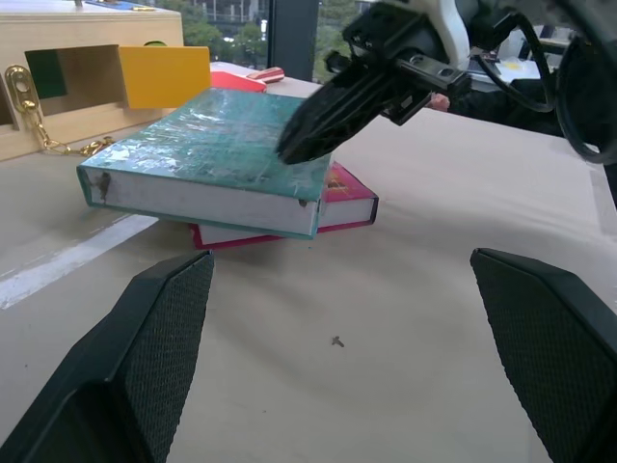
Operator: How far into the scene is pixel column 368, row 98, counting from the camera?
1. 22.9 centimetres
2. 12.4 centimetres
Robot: 1
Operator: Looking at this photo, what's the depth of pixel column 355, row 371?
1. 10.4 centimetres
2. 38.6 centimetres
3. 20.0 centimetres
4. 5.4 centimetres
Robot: 3
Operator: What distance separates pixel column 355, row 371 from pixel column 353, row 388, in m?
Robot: 0.011 metres
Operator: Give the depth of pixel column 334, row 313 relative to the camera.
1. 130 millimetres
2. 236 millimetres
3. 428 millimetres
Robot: 2
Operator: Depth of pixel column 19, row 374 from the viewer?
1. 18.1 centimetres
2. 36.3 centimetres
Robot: 1
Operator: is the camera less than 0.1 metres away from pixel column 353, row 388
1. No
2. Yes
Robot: 1
